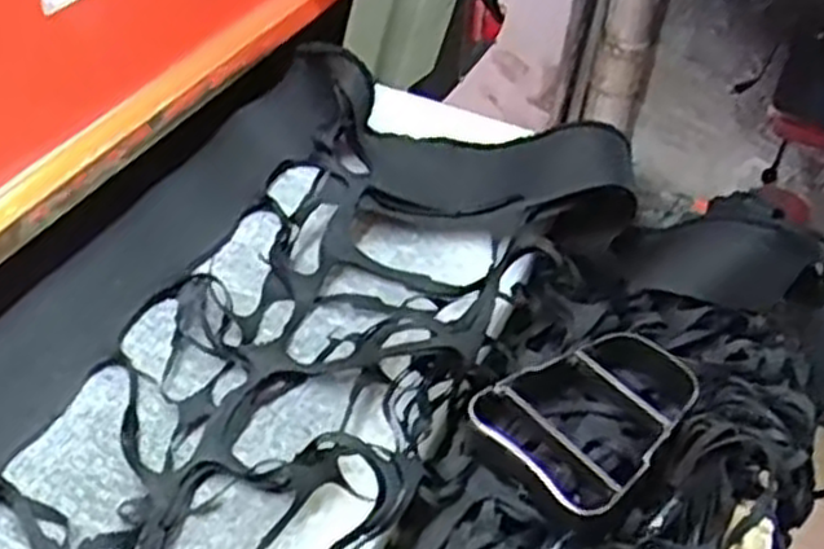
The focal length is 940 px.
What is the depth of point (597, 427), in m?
0.560
